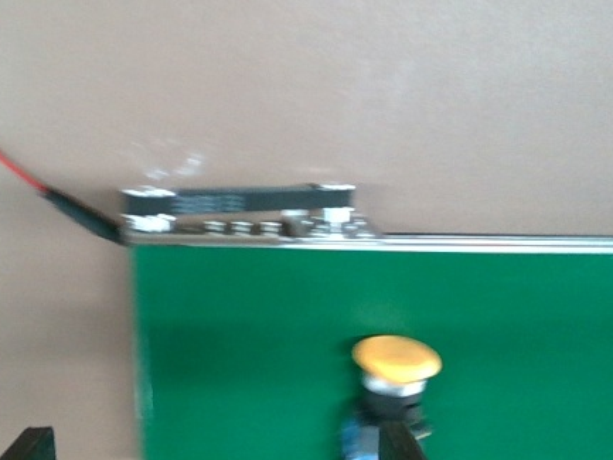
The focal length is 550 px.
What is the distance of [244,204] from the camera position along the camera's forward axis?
28.6 cm

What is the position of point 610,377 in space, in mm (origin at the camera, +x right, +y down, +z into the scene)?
(163, 79, 310)

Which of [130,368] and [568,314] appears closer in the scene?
[568,314]

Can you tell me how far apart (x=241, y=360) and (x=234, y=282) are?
44mm

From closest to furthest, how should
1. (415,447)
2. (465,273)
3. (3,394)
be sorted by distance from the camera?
1. (415,447)
2. (465,273)
3. (3,394)

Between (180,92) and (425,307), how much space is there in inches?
7.34

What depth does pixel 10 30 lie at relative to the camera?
12.00 inches

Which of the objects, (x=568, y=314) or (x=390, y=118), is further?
(x=390, y=118)

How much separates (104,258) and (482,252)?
0.224m

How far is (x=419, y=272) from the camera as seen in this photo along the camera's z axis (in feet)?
0.942

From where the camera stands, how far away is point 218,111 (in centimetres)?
32.8

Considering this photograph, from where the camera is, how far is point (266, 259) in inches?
10.98

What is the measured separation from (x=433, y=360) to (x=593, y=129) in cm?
18.1

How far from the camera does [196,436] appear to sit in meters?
0.297

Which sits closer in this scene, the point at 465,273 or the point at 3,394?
the point at 465,273

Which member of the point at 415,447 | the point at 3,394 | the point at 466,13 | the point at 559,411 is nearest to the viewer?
the point at 415,447

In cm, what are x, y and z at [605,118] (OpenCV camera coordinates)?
(18.3, -6.9, 35.4)

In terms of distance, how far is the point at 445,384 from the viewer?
11.87 inches

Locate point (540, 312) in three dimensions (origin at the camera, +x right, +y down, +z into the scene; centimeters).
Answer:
(12.1, 4.3, 29.9)

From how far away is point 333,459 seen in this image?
30.4 cm

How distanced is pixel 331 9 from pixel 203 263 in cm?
16.7

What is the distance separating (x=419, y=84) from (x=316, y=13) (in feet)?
0.246

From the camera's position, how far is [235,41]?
320 millimetres
